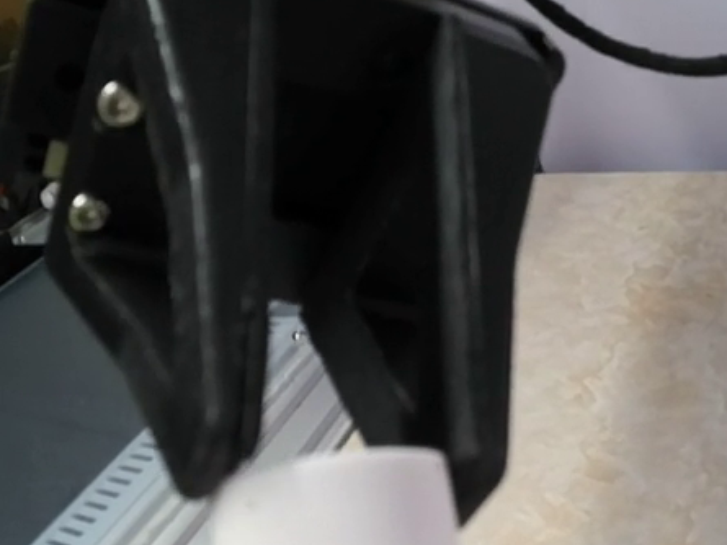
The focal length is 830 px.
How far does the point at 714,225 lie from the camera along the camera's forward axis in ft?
1.94

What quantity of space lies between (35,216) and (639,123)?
2.215 ft

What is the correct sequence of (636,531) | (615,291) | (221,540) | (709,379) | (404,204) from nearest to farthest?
(221,540) → (404,204) → (636,531) → (709,379) → (615,291)

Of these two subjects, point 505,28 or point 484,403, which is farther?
point 505,28

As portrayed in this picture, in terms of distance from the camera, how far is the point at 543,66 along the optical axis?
0.451 ft

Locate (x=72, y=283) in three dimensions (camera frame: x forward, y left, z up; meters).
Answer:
(0.131, 0.047, -0.002)

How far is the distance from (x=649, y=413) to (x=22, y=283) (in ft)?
1.95

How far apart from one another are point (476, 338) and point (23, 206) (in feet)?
11.72

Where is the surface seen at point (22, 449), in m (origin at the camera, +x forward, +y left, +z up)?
(0.509, 0.221, -0.115)

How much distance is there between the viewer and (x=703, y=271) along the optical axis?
53.8 centimetres

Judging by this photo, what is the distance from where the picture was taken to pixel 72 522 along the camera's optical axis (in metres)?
0.43

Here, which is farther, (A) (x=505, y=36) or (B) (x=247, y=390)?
(A) (x=505, y=36)

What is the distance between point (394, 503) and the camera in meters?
0.09

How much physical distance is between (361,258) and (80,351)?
520mm

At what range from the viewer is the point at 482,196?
0.12 meters

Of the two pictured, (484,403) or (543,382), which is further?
(543,382)

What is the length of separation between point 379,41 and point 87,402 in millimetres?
470

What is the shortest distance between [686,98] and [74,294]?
2.224 feet

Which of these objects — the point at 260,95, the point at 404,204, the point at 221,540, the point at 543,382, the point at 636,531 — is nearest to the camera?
the point at 221,540

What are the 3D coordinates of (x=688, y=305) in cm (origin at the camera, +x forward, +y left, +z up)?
(50.6, -20.4, -2.0)

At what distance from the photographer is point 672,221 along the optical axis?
0.61 meters

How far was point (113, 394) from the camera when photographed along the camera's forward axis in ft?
1.80

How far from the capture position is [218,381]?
0.09m
